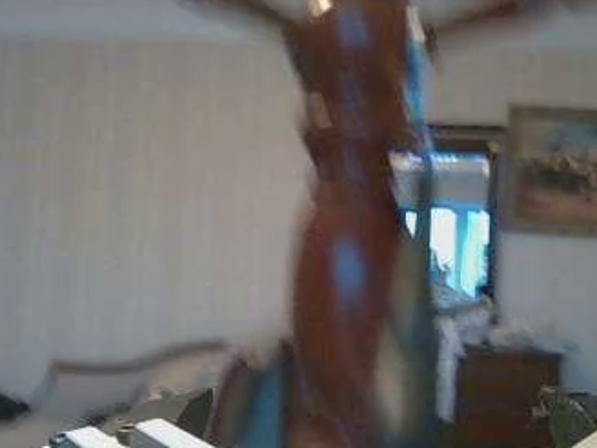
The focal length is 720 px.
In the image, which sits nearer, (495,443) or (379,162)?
(379,162)

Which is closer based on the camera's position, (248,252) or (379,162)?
(379,162)

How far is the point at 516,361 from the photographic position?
2.895 m

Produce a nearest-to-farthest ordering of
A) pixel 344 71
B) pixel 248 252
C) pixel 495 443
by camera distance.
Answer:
pixel 344 71
pixel 495 443
pixel 248 252

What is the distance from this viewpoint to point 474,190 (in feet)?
11.147

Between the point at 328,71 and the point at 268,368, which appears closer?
the point at 328,71

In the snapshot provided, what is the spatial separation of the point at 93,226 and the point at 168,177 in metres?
0.452

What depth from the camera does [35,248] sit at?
3693 millimetres

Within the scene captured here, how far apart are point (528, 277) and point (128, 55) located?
227.6 cm

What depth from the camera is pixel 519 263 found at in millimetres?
3390

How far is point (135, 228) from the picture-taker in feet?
11.927

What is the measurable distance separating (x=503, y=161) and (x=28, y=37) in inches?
97.80

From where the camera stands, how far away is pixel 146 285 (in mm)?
3612

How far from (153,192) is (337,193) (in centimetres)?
328.1

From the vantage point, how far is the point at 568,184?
3379 mm

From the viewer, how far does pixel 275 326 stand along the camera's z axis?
11.445ft

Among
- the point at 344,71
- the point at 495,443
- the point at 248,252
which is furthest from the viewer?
the point at 248,252

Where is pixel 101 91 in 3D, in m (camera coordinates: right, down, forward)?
(-0.993, -0.668, 3.698)

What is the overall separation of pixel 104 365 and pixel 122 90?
138.0cm

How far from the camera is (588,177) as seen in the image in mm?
3370

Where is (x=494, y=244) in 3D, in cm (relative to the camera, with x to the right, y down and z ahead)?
(93.9, 10.0, 338.1)

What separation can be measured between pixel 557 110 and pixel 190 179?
1.832 meters

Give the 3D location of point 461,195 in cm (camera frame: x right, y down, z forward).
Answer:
(78.4, -13.5, 340.3)
